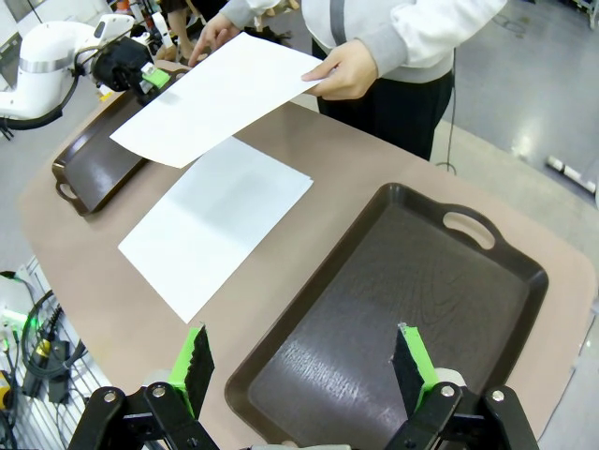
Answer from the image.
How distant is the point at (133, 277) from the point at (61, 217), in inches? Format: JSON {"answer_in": 11.4}
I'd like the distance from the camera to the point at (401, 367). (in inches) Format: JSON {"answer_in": 4.7}
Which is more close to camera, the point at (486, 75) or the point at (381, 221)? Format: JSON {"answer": "point at (381, 221)"}
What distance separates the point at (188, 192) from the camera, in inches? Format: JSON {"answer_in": 22.5}
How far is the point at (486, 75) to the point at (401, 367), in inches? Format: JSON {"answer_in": 94.3}
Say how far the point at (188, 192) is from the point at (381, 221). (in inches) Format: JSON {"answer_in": 13.1}
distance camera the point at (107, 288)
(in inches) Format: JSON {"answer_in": 20.1}
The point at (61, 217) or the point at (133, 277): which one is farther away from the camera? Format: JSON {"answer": "point at (61, 217)"}
